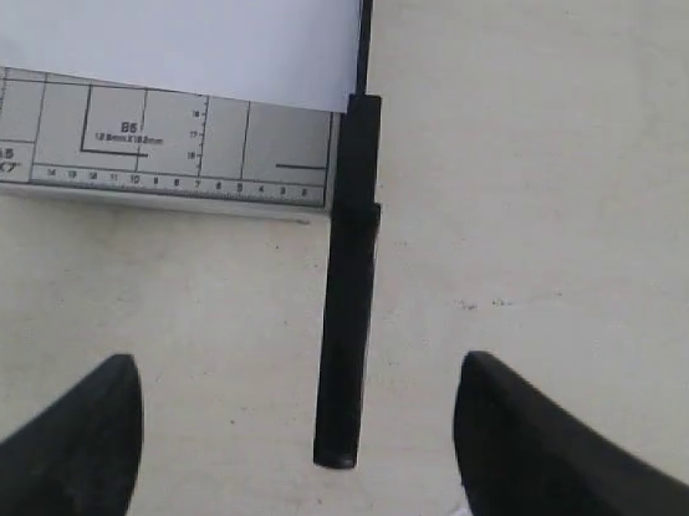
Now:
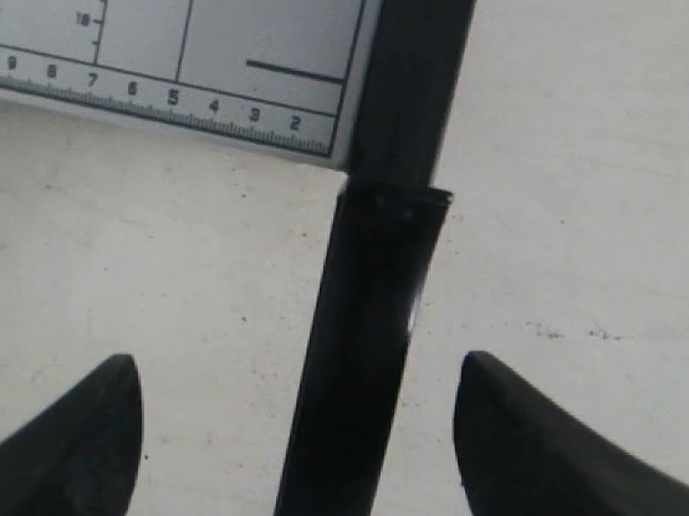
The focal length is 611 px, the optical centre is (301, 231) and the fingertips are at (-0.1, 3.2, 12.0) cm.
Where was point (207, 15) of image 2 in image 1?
[253, 145]
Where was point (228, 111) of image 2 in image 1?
[269, 191]
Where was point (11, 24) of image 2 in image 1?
[154, 162]
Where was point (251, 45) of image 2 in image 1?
[278, 156]
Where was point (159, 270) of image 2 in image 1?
[231, 298]
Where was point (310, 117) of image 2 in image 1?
[311, 188]
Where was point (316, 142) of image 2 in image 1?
[316, 200]
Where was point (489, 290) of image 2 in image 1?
[427, 283]
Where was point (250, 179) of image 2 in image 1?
[280, 237]
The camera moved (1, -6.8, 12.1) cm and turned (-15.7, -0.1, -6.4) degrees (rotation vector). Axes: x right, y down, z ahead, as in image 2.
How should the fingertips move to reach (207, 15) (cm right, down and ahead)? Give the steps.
Same point in image 1: (253, 145)
Lens distortion: small
Without the rotation = (253, 145) rotated by (15.7, 0.1, 6.4) degrees = (271, -42)
Disparity in x = 271 - 207 = 64 px
Pixels from centre = 271 - 301 = -30 px
Depth = (focal length * move right - pixels from centre * move ahead) / disparity = (611 * 1 - (-30) * 12.1) / 64 = (611 - (-363)) / 64 = 974 / 64 = 15.2 cm
Right of the camera = (x - centre x) * depth / focal length = (207 - 301) * 15.2 / 611 = -2.3 cm
Down from the camera = (y - centre y) * depth / focal length = (15 - 231) * 15.2 / 611 = -5.4 cm
From the fingertips = (right, down, depth) - fingertips = (-2.3, -5.4, 15.2) - (-0.1, 3.2, 12.0) = (-2.2, -8.6, 3.2) cm
Between the fingers? no
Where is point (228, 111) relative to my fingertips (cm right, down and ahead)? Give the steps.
Same point in image 1: (269, 191)
Lens distortion: small
Without the rotation = (269, 191) rotated by (15.7, 0.1, 6.4) degrees = (283, 12)
Disparity in y = 12 - 111 = -99 px
Pixels from centre = 12 - 231 = -219 px
Depth = (focal length * move down - pixels from centre * move ahead) / disparity = (611 * (-6.8) - (-219) * 12.1) / (-99) = (-4154.8 - (-2649.9)) / (-99) = -1504.9 / (-99) = 15.2 cm
Right of the camera = (x - centre x) * depth / focal length = (228 - 301) * 15.2 / 611 = -1.8 cm
Down from the camera = (y - centre y) * depth / focal length = (111 - 231) * 15.2 / 611 = -3.0 cm
From the fingertips = (right, down, depth) - fingertips = (-1.8, -3.0, 15.2) - (-0.1, 3.2, 12.0) = (-1.7, -6.2, 3.2) cm
Between the fingers? no
